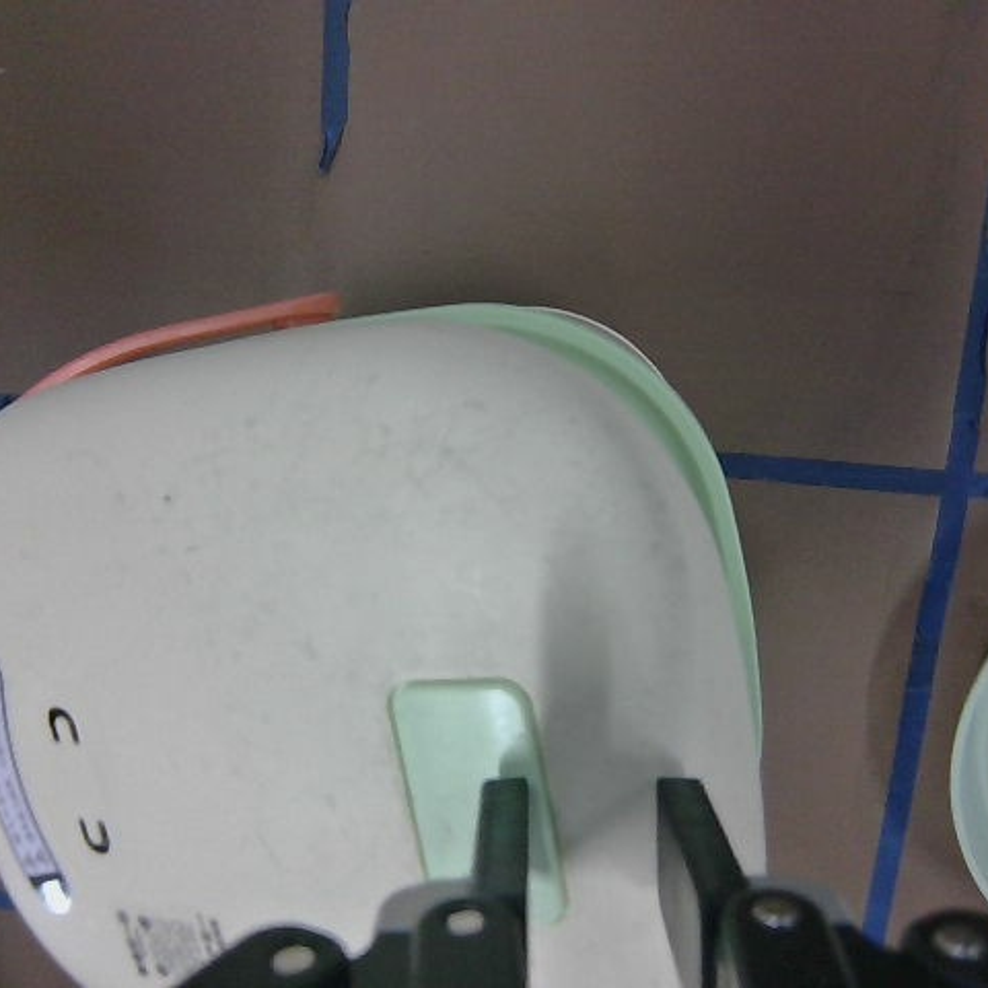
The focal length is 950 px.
What is the projected distance from the fingertips to the green button near (453, 762) along the approach direction in mm? Roughly is fine. Leave out the unit.
=> 21
The green button near (453, 762) relative to the end effector axis, up/down, as seen from the wrist camera in mm? Roughly is fine. Leave out the unit. Count down as positive.
=> -6
For alignment with the green button near (453, 762), would you move the gripper left or right?
=> left
